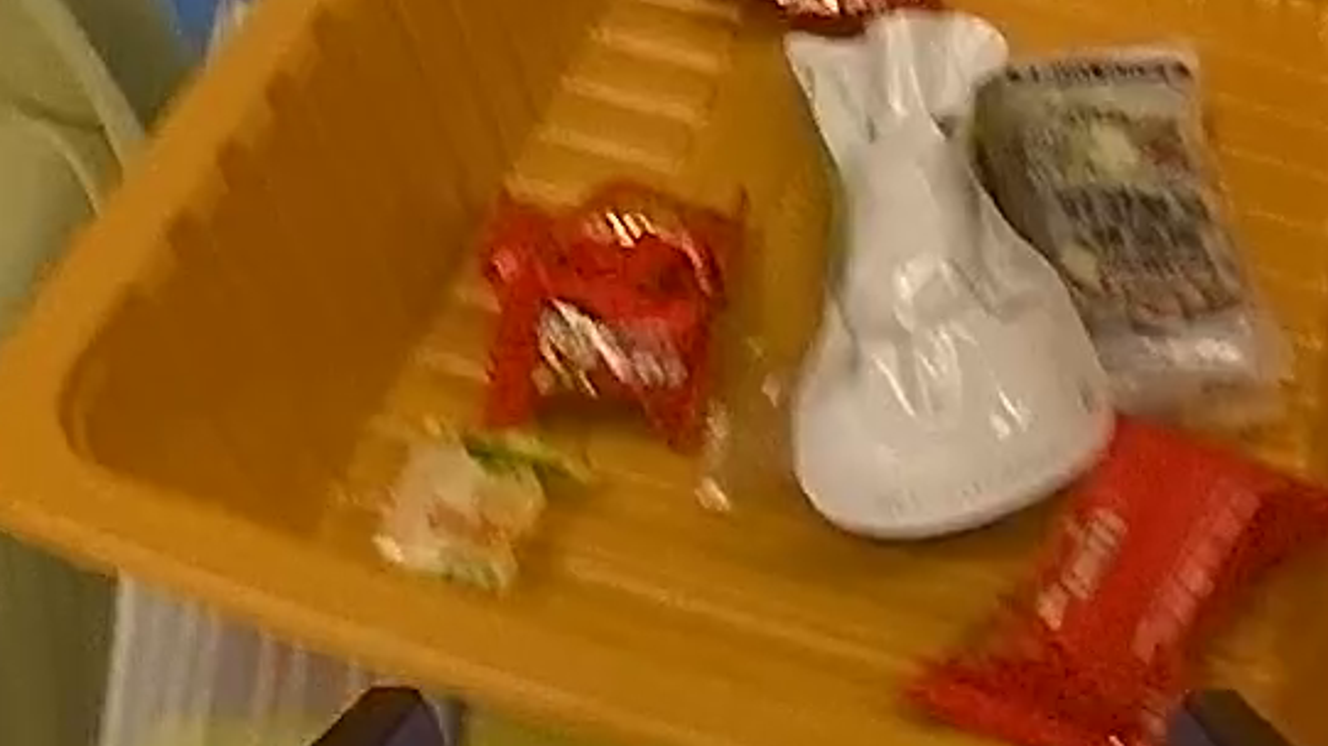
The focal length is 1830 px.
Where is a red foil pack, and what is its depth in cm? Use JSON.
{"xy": [595, 307], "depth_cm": 30.6}
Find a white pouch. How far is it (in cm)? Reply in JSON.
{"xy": [921, 325], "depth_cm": 29.8}
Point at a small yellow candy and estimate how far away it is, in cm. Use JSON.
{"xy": [462, 501], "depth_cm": 28.8}
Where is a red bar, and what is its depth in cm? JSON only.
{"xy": [1135, 607], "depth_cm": 26.3}
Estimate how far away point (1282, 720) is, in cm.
27.8
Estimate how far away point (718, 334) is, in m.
0.32
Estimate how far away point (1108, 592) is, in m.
0.27
